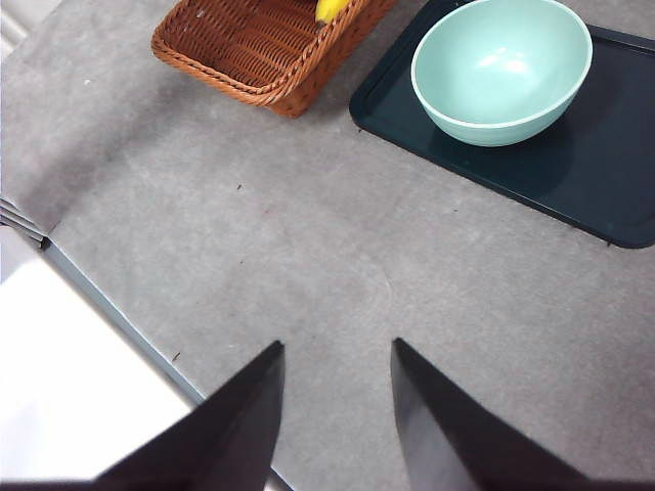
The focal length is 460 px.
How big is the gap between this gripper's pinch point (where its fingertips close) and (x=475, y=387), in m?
0.21

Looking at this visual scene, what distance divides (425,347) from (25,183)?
487mm

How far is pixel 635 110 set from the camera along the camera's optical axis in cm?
33.8

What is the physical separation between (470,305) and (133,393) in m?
0.27

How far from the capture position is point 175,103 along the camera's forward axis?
0.51 m

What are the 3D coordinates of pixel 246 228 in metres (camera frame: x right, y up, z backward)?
(-0.079, 0.014, -0.406)

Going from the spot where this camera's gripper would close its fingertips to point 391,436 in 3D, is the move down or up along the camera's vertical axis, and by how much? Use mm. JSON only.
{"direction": "down", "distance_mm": 96}

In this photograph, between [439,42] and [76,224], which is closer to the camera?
[439,42]

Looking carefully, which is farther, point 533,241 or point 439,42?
point 439,42

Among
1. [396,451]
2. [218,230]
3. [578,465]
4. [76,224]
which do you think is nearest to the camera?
[578,465]

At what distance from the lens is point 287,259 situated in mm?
380

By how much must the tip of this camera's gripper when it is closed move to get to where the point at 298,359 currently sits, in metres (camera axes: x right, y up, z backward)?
(-0.029, -0.056, -0.218)

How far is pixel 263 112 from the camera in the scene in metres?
0.46

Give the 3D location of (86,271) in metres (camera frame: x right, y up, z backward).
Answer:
(-0.239, -0.026, -0.445)

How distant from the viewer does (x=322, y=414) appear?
32.0cm

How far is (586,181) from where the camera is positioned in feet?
1.07

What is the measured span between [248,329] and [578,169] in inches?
10.78

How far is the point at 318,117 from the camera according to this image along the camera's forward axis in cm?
43.4

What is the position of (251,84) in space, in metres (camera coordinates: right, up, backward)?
(-0.085, 0.162, -0.468)

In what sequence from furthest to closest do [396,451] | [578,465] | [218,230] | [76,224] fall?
[76,224], [218,230], [396,451], [578,465]

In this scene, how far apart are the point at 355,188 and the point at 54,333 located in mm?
305

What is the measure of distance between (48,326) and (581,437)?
441mm

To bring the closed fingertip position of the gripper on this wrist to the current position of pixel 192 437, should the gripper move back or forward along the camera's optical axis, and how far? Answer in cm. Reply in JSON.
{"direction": "back", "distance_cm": 4.6}

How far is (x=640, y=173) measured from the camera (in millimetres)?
318

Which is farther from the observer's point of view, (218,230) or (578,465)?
(218,230)

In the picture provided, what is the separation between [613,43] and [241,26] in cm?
36.1

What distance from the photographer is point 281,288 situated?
1.213ft
